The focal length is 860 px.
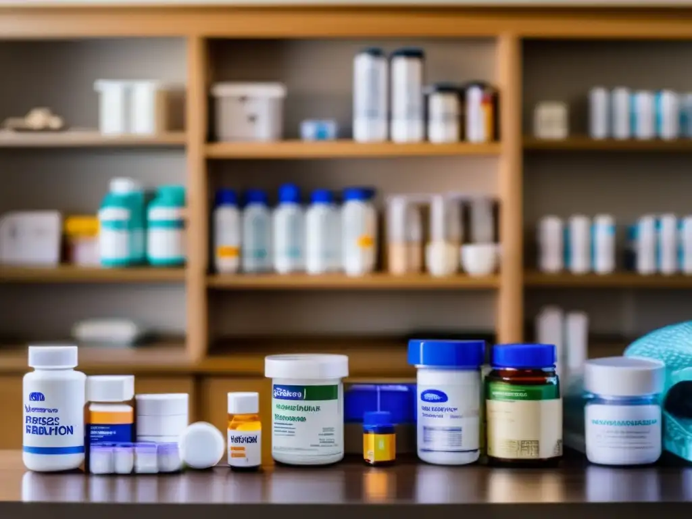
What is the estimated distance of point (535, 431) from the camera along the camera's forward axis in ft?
3.63

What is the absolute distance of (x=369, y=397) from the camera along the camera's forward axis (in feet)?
3.95

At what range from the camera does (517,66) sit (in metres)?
2.86

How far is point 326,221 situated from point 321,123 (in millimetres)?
337

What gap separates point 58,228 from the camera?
9.84ft

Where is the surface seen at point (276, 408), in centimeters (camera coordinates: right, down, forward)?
(-9, 20, 113)

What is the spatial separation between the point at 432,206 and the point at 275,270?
1.93 ft

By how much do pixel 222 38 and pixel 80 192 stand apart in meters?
0.80

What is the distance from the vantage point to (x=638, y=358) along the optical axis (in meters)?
1.21

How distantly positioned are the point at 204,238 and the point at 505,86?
1.13m

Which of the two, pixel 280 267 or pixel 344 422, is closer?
pixel 344 422

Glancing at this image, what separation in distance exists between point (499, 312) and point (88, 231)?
147cm

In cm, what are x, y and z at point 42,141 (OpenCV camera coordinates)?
(-103, -40, 290)

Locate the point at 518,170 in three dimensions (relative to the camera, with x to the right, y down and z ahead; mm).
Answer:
(577, -297, 2861)

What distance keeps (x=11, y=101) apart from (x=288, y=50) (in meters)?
1.04

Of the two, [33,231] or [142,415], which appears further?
[33,231]

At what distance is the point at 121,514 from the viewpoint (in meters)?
0.95

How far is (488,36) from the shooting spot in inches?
116

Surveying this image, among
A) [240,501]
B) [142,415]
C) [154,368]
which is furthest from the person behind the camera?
[154,368]

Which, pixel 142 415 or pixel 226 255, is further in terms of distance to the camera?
pixel 226 255

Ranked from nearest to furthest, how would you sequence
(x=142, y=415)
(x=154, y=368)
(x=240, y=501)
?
1. (x=240, y=501)
2. (x=142, y=415)
3. (x=154, y=368)

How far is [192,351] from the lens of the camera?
2.85 metres

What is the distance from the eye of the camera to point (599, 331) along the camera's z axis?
3162 millimetres
